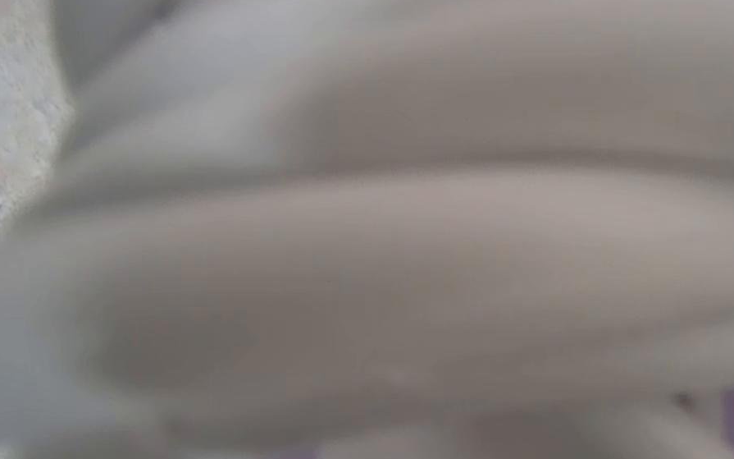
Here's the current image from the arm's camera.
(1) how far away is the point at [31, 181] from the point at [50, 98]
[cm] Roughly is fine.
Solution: That's roughly 2 centimeters.
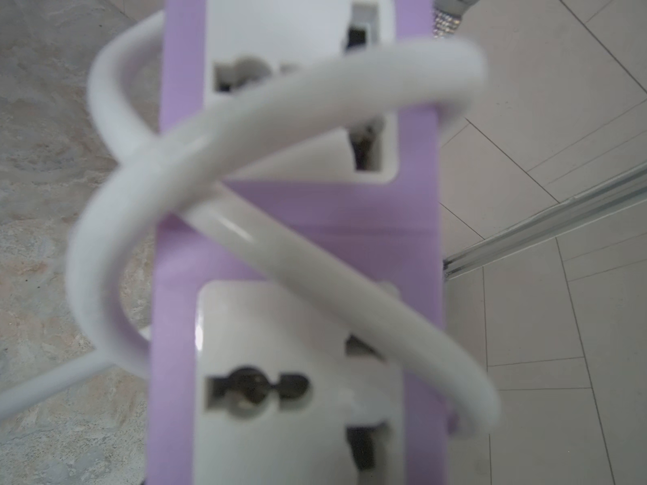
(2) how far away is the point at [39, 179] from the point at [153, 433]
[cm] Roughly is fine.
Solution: That's roughly 40 centimeters.
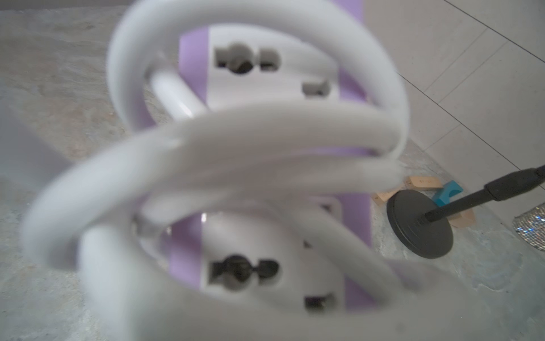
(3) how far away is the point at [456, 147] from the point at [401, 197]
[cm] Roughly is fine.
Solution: That's roughly 21 centimeters.
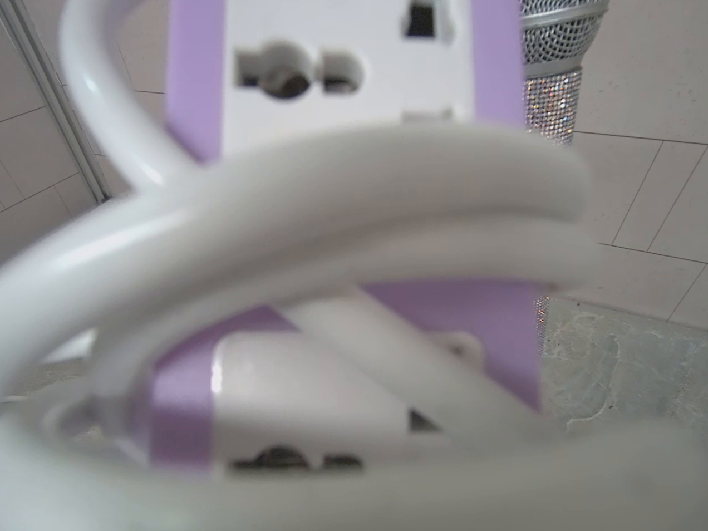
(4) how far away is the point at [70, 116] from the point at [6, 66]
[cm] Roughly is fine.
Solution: That's roughly 11 centimeters.
